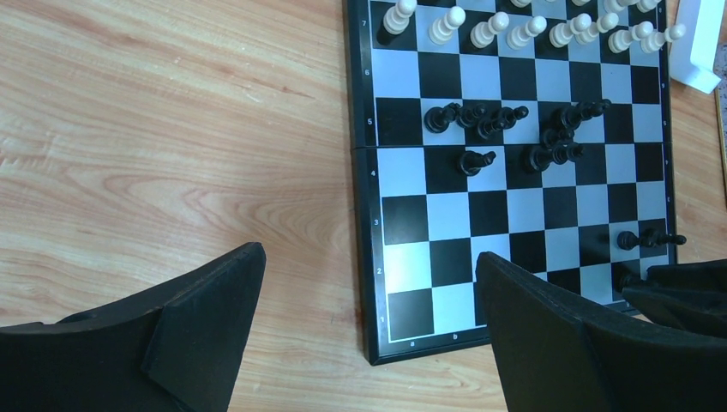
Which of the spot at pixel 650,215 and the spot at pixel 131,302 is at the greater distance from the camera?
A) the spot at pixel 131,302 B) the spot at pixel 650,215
B
